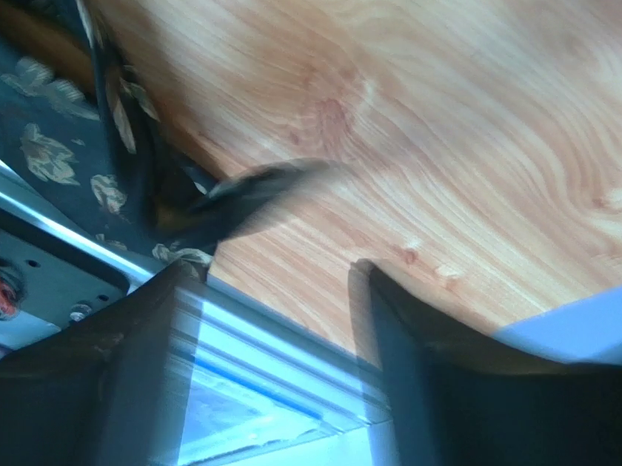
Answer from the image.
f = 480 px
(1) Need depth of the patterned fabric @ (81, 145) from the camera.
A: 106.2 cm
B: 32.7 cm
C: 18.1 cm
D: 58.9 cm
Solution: C
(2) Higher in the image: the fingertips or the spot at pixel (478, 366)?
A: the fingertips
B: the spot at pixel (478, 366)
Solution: A
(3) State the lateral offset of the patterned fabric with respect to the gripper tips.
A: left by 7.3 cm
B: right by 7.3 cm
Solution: A
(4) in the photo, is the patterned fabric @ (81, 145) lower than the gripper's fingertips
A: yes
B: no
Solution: B
